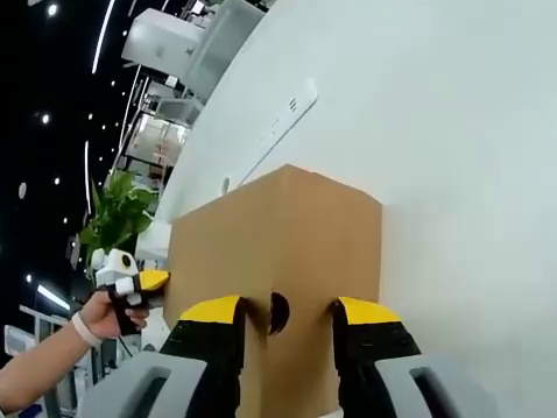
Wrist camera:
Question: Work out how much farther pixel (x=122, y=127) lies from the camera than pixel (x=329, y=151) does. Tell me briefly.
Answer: 433.5cm more distance.

